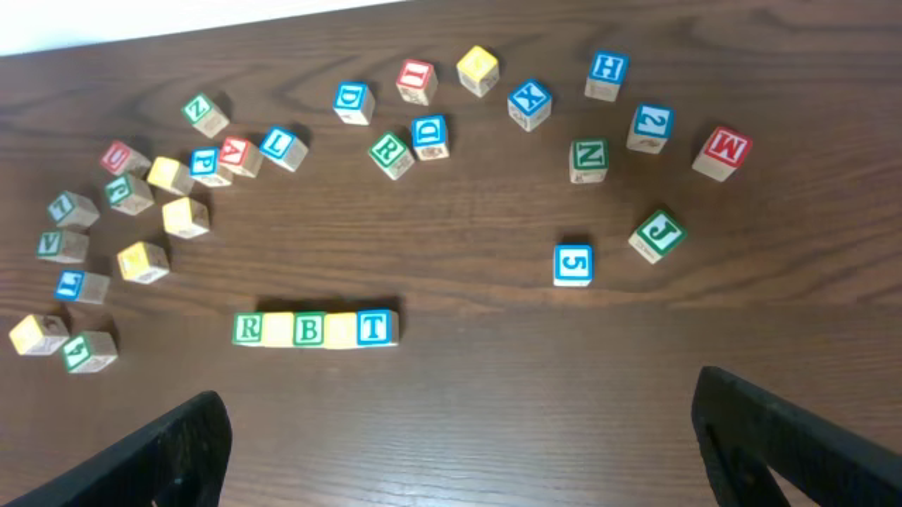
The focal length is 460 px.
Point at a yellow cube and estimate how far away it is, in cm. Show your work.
Pixel: (143, 261)
Opposite edges: (134, 246), (152, 281)
Span in pixels = sqrt((152 - 134)^2 + (281 - 246)^2) = 39 px
True span: about 4.0 cm
Depth = focal length * true span / span in pixels = 460 * 4.0 / 39 = 47.2 cm
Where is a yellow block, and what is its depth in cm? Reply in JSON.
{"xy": [340, 321], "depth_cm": 40.6}
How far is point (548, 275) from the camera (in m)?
0.41
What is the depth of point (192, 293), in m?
0.47
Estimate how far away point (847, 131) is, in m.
0.40
